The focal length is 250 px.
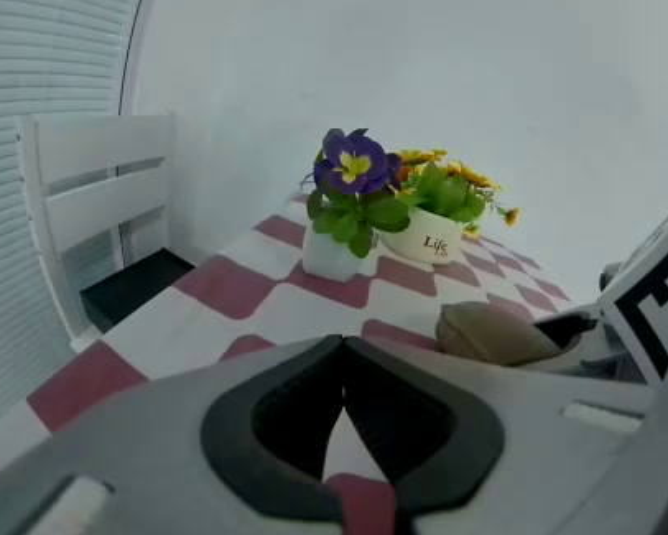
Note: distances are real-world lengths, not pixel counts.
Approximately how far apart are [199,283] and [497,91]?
27.45 inches

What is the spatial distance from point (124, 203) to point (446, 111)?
2.535 ft

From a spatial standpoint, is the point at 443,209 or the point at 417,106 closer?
the point at 443,209

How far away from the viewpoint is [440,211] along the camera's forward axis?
33.7 centimetres

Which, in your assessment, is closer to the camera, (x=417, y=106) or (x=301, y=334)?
(x=301, y=334)

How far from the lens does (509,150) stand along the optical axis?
49.2cm

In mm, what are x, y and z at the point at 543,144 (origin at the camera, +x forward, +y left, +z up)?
(462, -539, 291)

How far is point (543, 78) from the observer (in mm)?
380

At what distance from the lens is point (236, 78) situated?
1.669 feet

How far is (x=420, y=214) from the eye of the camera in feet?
1.105

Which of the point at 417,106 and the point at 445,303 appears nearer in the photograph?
the point at 445,303

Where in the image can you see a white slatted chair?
(97, 213)

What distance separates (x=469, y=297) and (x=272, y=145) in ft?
1.870

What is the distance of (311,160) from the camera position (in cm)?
59.0

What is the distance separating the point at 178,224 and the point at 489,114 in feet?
3.137

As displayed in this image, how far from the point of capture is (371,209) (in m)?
0.190

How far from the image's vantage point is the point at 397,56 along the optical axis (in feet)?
1.419

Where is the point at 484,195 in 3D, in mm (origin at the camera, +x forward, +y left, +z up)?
(333, -232, 104)
